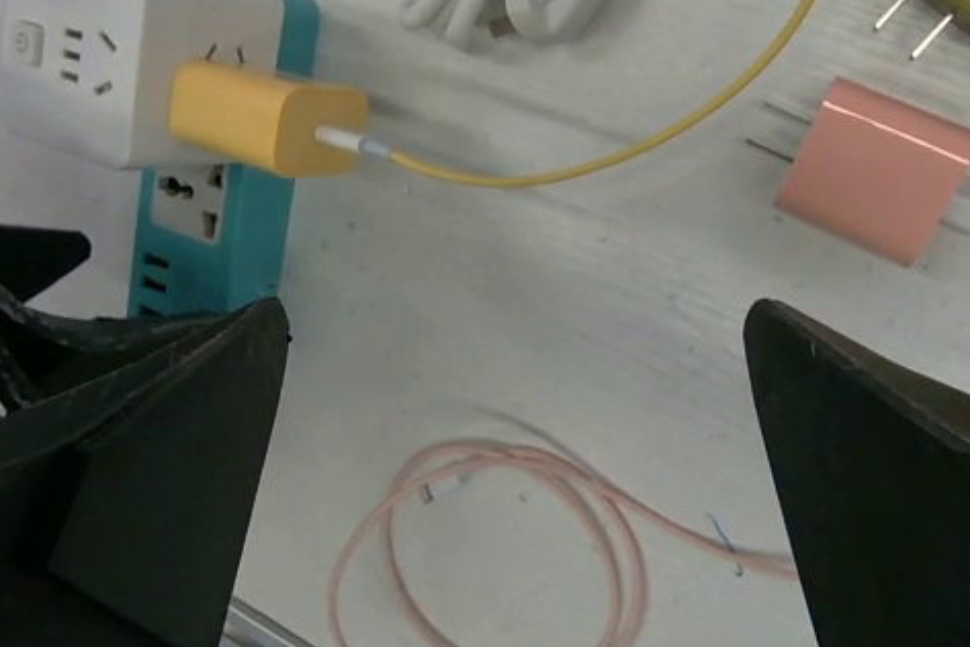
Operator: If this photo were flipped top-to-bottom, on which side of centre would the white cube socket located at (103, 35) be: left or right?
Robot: left
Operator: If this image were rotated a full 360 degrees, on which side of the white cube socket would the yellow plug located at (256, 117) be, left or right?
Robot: right
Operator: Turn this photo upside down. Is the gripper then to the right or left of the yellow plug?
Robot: left
